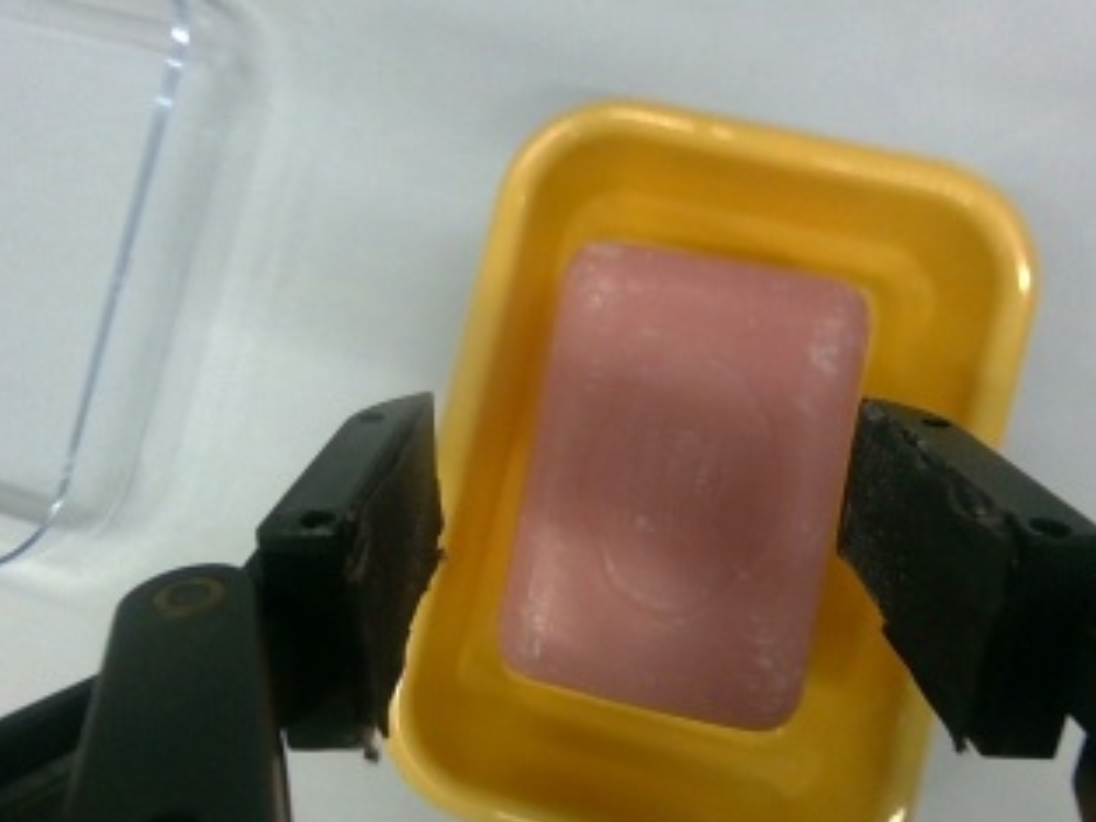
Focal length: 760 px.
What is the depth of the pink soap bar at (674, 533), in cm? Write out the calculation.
True size: about 7.5 cm
Edge pixels: (642, 705), (727, 262)
Apparent size = sqrt((727 - 642)^2 + (705 - 262)^2) = 451 px
Depth = focal length * true size / apparent size = 760 * 7.5 / 451 = 12.6 cm
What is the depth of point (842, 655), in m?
0.14
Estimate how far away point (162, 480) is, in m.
0.18
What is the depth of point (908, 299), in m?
0.14
